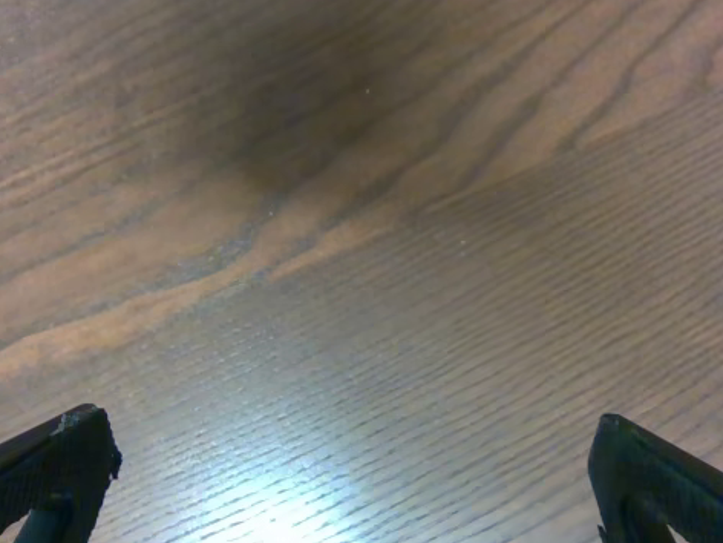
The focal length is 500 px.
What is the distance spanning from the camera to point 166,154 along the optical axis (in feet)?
0.71

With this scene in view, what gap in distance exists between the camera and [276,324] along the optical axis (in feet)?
0.72

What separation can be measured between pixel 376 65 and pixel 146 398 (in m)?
0.18

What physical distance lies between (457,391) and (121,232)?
165mm

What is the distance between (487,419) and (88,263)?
7.50 inches

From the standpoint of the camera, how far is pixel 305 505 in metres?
0.22

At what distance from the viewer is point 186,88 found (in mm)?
218

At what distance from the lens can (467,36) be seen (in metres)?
0.23

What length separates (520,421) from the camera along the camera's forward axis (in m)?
0.23

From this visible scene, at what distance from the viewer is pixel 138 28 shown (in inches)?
8.53

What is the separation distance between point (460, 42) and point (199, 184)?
0.13 m

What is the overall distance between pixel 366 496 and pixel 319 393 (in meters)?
0.05

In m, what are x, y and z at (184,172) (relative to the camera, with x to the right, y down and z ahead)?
(-0.078, -0.044, 0.217)

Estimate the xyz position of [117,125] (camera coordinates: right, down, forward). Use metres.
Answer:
(-0.108, -0.065, 0.215)

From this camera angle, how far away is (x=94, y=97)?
21.5 cm

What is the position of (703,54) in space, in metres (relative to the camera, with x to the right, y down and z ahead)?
(0.159, -0.101, 0.234)

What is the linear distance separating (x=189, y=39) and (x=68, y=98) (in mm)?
60

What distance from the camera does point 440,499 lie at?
223mm
